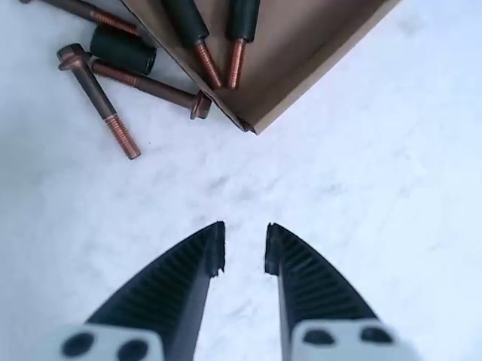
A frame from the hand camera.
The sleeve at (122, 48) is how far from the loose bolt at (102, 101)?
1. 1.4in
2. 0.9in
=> 1
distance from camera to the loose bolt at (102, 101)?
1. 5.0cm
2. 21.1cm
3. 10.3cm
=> 2
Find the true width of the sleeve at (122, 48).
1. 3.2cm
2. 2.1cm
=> 2
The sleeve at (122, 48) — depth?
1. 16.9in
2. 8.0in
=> 2
